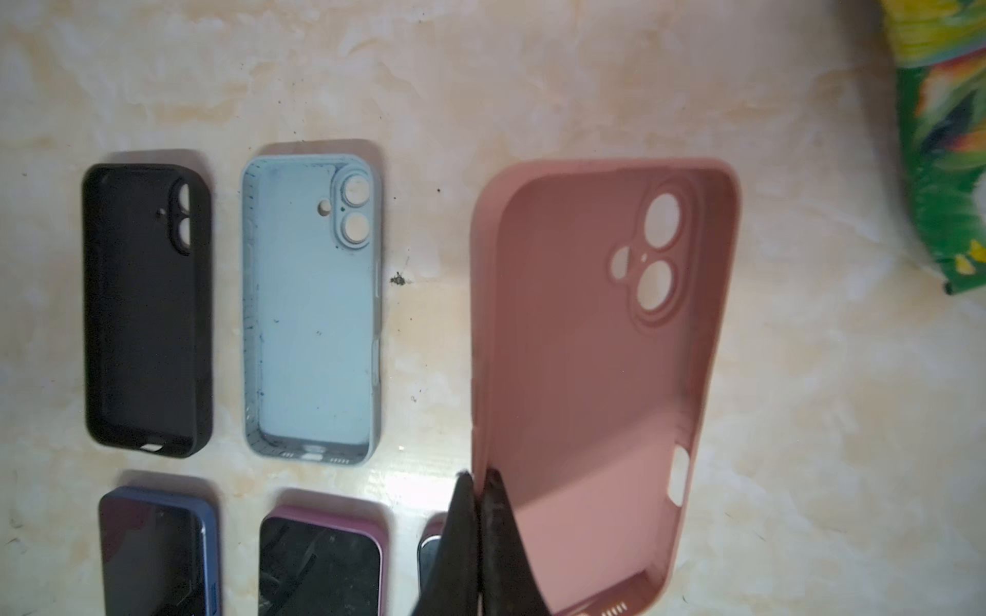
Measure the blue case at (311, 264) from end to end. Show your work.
Actual size ≈ 15.4 cm
Opposite edges: (311, 155), (311, 459)
Apparent size = 459 − 155 = 304 px
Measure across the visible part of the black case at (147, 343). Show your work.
Actual size ≈ 15.2 cm
Opposite edges: (146, 164), (148, 450)
Apparent size = √((148 − 146)² + (450 − 164)²) = 286 px
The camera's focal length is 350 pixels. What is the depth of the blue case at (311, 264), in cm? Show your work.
Distance = focal length × actual size / apparent size = 350 × 15.4 / 304 = 17.7 cm
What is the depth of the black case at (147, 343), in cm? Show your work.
Distance = focal length × actual size / apparent size = 350 × 15.2 / 286 = 18.6 cm
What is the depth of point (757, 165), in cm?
15.7
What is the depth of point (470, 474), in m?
0.09
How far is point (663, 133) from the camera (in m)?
0.16
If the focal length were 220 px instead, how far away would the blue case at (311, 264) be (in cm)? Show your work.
Distance = focal length × actual size / apparent size = 220 × 15.4 / 304 = 11.1 cm
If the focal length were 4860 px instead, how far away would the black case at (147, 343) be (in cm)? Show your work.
Distance = focal length × actual size / apparent size = 4860 × 15.2 / 286 = 258.3 cm
